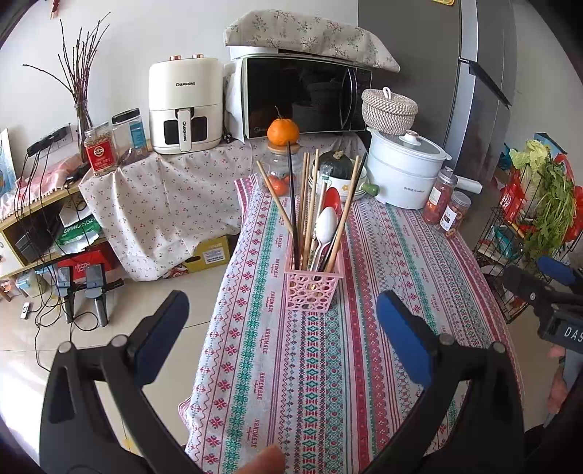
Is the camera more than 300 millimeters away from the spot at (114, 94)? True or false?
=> True
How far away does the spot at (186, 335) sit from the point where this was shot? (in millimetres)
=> 590
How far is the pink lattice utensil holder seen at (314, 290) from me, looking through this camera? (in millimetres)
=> 301
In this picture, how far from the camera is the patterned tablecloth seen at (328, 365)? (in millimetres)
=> 267
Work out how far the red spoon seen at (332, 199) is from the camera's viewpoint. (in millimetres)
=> 317
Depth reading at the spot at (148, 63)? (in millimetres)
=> 532
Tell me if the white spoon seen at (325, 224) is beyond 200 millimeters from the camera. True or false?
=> True
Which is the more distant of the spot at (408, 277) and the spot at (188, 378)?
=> spot at (188, 378)
